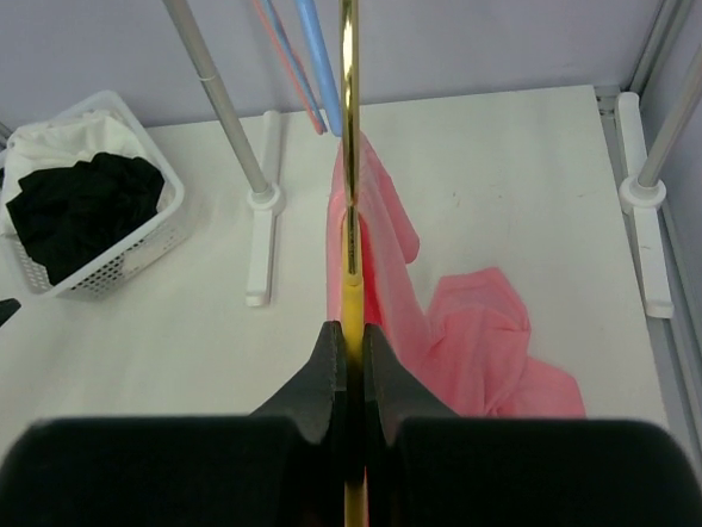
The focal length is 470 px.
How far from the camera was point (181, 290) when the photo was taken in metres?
0.717

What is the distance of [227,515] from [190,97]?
917mm

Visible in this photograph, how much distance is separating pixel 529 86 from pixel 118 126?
0.679 m

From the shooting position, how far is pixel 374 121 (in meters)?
0.800

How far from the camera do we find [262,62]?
0.765 meters

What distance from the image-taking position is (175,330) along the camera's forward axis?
0.685 metres

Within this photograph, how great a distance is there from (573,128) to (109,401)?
79.4cm

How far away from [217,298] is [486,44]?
558mm

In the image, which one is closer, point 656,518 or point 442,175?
point 656,518

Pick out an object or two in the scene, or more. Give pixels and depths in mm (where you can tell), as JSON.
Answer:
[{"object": "hanger", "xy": [348, 156]}, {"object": "t-shirt", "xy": [489, 336], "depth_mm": 570}]

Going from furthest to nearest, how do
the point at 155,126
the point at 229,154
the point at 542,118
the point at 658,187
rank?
the point at 155,126, the point at 229,154, the point at 542,118, the point at 658,187

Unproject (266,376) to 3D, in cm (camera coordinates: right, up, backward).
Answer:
(-11.3, -15.0, -62.3)

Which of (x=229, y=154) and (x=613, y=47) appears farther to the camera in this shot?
(x=229, y=154)

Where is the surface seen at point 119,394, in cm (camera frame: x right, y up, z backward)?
(-32.4, -18.3, -65.5)

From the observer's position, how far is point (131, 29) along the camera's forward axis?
0.728 metres

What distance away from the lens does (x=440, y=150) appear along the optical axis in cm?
74.2

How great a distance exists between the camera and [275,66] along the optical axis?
77.1 centimetres

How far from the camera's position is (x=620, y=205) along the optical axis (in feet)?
2.079
